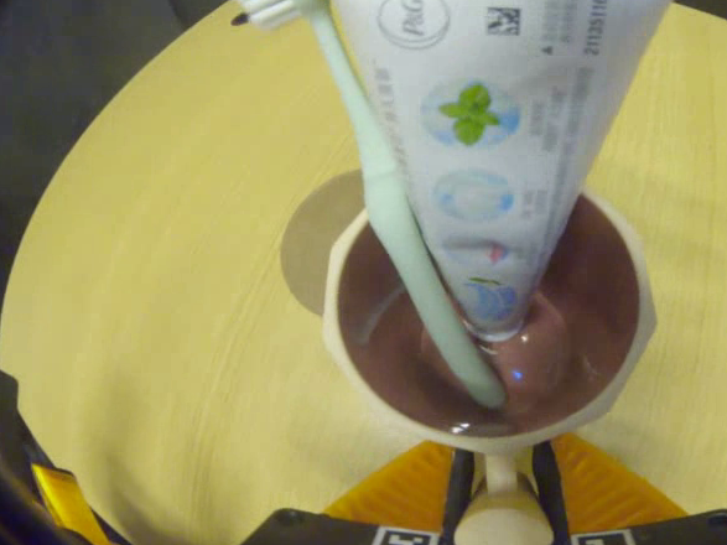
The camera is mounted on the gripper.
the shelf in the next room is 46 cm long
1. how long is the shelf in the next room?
46 cm
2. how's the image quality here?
it's a bit soft and blurry, but the main objects are still easy to make out.
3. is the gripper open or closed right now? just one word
closed
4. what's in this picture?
a light green toothbrush and a white tube stand in a cup with a brown inside, held by its handle in a gripper over a round light wood table.
5. closer one? the spot at pixel (726, 502) / the point at (316, 226)
The spot at pixel (726, 502)
